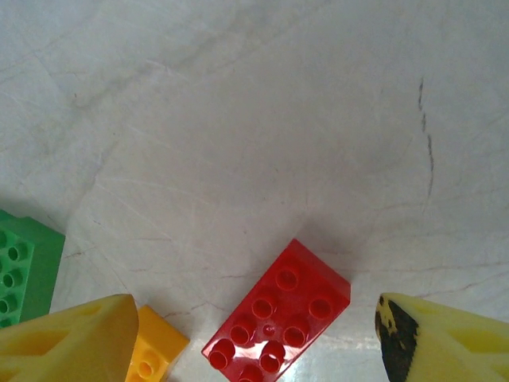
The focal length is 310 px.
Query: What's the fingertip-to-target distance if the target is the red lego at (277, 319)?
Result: 1.5 in
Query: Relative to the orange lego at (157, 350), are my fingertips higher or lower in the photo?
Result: higher
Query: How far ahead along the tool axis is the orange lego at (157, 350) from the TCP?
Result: 1.2 in
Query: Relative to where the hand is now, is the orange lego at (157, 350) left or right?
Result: left
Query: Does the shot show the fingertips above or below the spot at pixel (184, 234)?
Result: below
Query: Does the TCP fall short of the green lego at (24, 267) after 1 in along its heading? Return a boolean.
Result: true
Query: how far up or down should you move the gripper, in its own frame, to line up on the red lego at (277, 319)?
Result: down 1.1 in
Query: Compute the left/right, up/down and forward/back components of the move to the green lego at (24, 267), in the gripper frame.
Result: left 4.9 in, down 1.5 in, forward 2.5 in
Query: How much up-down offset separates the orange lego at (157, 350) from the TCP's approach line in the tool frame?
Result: down 2.3 in
